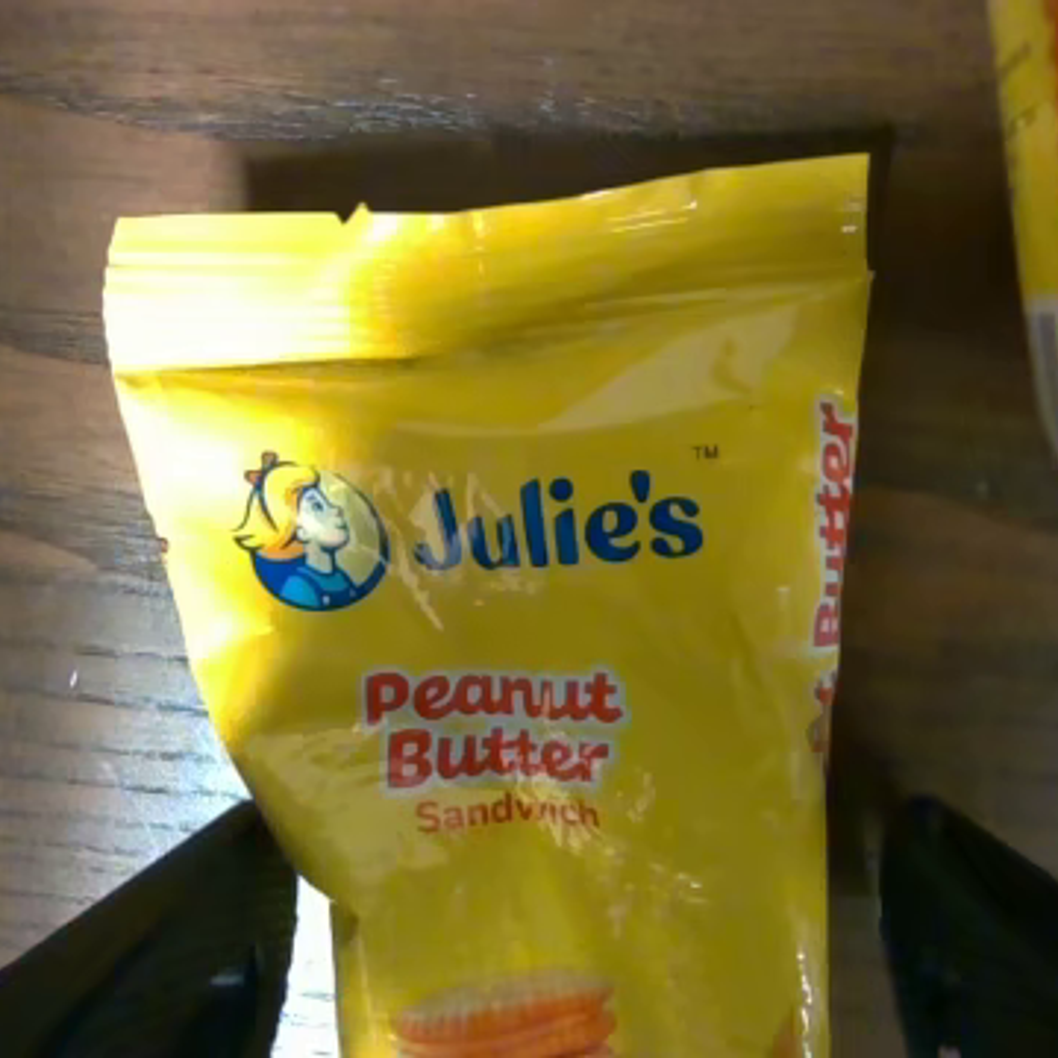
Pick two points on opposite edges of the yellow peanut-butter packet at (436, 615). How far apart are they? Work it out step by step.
Real size ~ 5.3 cm
Edges: (182, 622), (837, 606)
Size in the image = sqrt((837 - 182)**2 + (622 - 606)**2) = 655 px
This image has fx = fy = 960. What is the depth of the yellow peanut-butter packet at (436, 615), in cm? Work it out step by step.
Distance = focal length * real size / size in the image = 960 * 5.3 / 655 = 7.8 cm
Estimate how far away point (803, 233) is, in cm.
7.6
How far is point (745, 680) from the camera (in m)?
0.076
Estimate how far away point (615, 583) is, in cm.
7.5
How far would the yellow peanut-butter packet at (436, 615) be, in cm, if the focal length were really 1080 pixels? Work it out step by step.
Distance = focal length * real size / size in the image = 1080 * 5.3 / 655 = 8.7 cm
